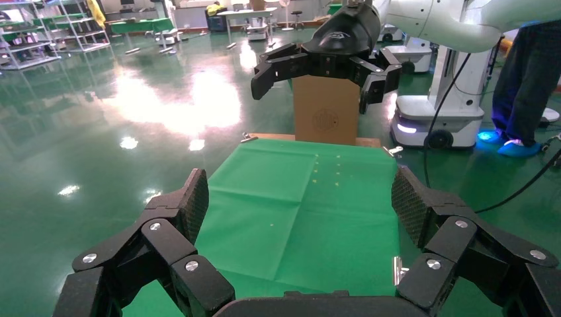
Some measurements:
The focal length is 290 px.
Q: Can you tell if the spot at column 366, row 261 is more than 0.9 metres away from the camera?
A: No.
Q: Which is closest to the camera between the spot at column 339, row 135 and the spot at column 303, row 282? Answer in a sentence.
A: Checking the spot at column 339, row 135 against the spot at column 303, row 282, the one with less depth is the spot at column 303, row 282.
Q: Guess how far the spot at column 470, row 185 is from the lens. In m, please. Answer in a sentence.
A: The spot at column 470, row 185 is at a depth of 1.98 metres.
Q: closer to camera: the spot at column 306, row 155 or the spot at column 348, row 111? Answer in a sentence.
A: Of the spot at column 306, row 155 and the spot at column 348, row 111, nearest the camera position is the spot at column 306, row 155.
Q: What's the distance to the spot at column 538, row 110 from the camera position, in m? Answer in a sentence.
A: The distance between the lens and the spot at column 538, row 110 is 2.03 metres.
